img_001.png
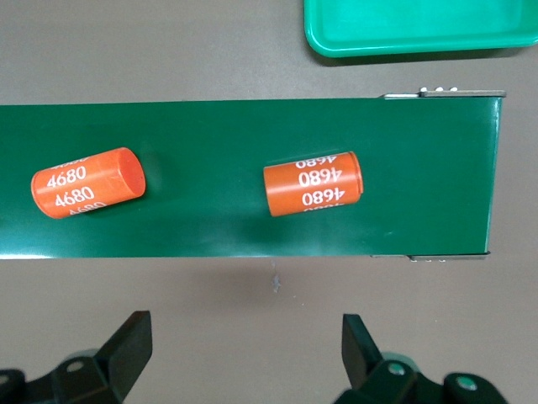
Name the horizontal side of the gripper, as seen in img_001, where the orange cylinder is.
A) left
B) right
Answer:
A
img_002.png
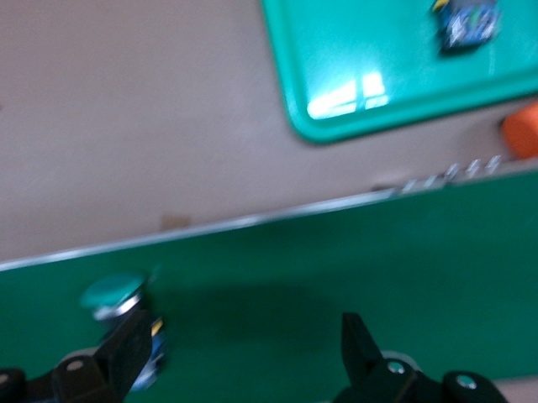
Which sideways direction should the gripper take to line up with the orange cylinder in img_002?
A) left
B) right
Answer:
B
